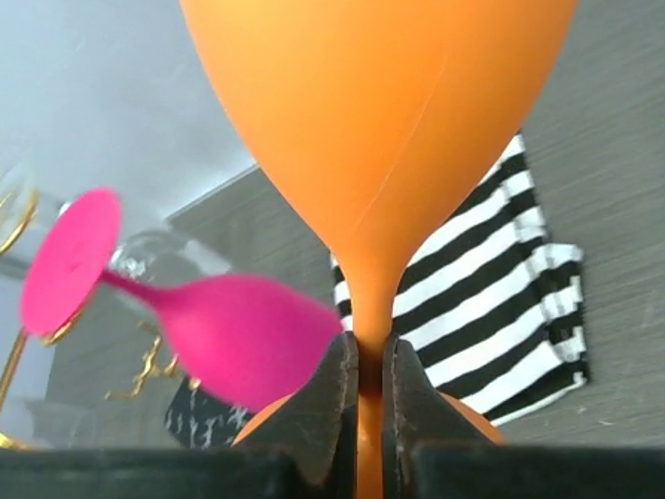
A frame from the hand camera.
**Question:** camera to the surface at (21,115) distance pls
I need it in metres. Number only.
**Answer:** 0.715

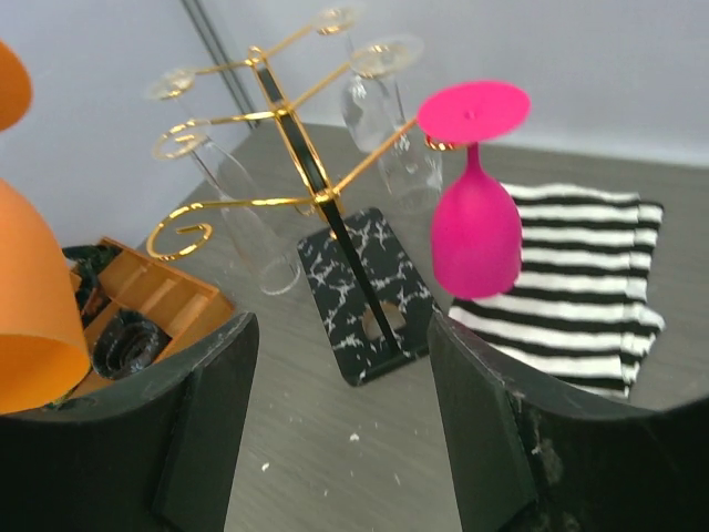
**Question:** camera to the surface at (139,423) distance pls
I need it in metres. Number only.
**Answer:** 0.066

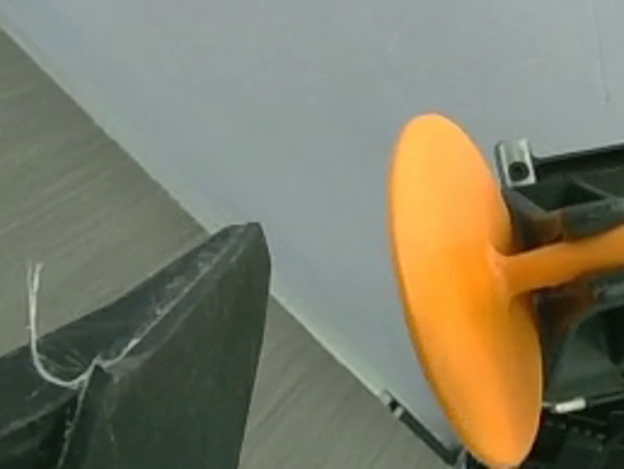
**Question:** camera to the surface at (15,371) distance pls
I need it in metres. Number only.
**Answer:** 0.095

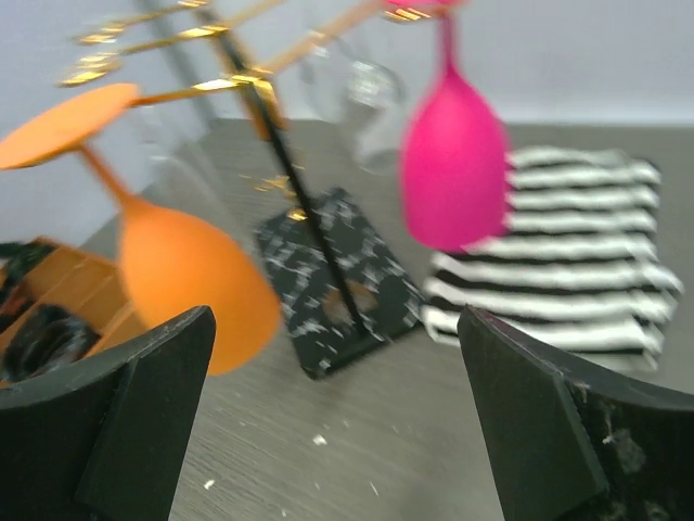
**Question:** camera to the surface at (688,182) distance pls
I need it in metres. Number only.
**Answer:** 0.449

